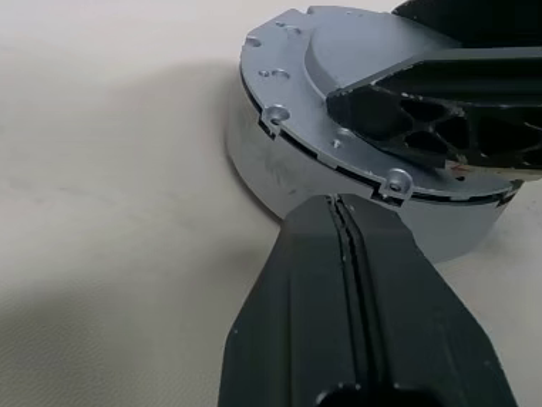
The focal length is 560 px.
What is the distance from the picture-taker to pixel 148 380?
118 mm

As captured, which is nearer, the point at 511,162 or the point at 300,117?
the point at 511,162

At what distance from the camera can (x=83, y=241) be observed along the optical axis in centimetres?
13.6

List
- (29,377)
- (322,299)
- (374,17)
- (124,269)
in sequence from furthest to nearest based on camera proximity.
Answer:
(374,17), (124,269), (29,377), (322,299)

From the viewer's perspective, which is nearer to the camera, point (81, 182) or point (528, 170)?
point (528, 170)

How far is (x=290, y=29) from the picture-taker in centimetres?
16.9

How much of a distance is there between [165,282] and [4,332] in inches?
1.41

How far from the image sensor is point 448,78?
4.45 inches

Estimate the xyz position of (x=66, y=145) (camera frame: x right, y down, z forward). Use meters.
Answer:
(-0.057, -0.016, 0.156)

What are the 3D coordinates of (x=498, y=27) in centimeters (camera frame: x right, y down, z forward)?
(6.9, -5.3, 16.4)

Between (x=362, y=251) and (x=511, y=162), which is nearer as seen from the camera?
(x=362, y=251)

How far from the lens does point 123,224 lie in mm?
143

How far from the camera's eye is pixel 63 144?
0.156m

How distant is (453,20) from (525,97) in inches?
2.87

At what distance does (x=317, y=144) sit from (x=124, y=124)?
6.7 centimetres

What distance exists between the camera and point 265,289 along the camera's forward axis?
0.073 metres

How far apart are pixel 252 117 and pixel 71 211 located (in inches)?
2.01

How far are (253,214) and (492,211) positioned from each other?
65 mm

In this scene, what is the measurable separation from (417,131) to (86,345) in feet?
0.277

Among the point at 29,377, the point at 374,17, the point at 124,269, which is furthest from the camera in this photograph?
the point at 374,17

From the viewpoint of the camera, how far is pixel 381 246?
74 mm

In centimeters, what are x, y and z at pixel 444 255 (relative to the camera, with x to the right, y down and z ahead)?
(4.7, 1.4, 15.0)

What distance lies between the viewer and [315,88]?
0.148 meters
